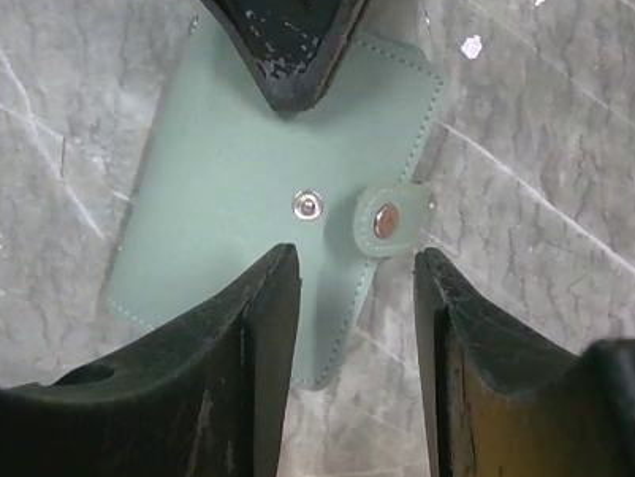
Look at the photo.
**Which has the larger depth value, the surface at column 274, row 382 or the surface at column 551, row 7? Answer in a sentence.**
The surface at column 551, row 7 is further away.

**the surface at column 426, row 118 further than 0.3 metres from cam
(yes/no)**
no

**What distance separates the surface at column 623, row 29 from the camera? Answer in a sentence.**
It's about 0.204 metres away.

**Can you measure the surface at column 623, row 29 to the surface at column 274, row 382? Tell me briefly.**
Best guess: 0.172 metres.

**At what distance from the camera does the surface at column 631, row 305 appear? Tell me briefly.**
Depth: 0.222 metres.

